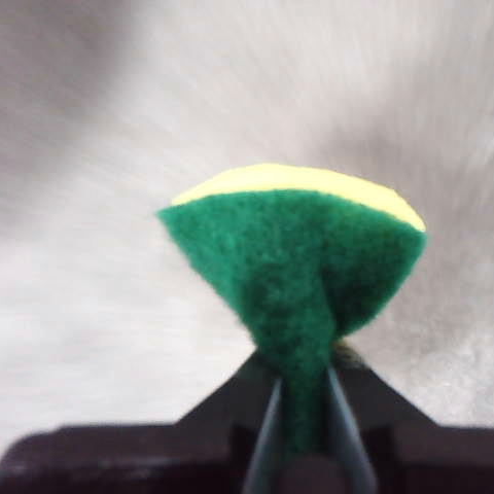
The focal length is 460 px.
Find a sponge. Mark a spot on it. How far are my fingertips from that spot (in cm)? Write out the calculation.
Where the fingertips would meet: at (303, 335), depth ≈ 13.4 cm
Sponge: at (306, 249), depth ≈ 9.8 cm
Forward = object depth − fingertip depth = 9.8 − 13.4 = -3.6 cm
Right of the fingertips ≈ 0.1 cm
Down from the fingertips ≈ -2.5 cm
Straight-line distance = √(forward² + right² + down²) = √((-3.6)² + 0.1² + (-2.5)²) = 4.4 cm
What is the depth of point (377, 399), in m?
0.09
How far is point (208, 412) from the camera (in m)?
0.08
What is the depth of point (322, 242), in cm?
9.9
